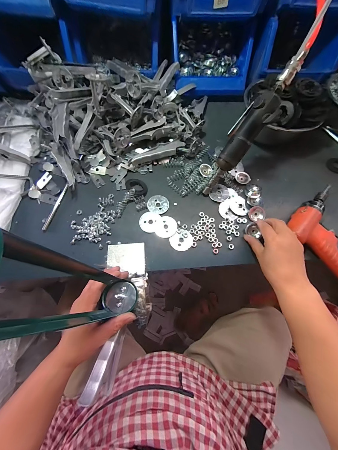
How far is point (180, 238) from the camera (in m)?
0.350
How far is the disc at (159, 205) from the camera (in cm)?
38.0
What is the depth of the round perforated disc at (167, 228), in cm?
36.1
